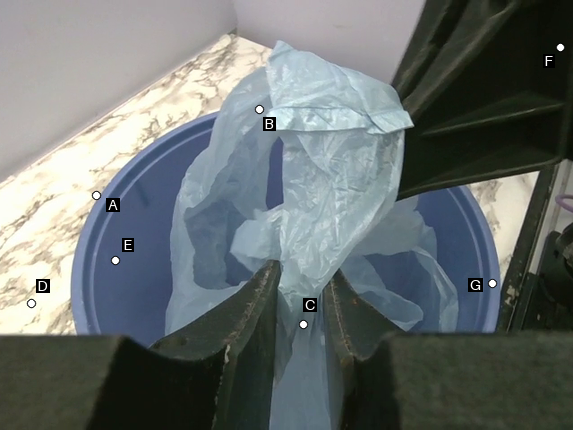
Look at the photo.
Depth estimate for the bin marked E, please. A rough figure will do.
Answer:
The depth is 25 centimeters.
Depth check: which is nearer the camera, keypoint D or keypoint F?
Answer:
keypoint F
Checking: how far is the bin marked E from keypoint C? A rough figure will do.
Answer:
Just about 16 centimeters.
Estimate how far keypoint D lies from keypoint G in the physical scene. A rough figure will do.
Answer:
Looks like 53 centimeters.
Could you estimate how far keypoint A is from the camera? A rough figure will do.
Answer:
Maybe 61 centimeters.
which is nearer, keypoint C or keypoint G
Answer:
Keypoint C is closer.
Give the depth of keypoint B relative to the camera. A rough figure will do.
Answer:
Roughly 16 centimeters from the viewpoint.
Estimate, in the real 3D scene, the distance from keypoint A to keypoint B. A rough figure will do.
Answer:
roughly 53 centimeters
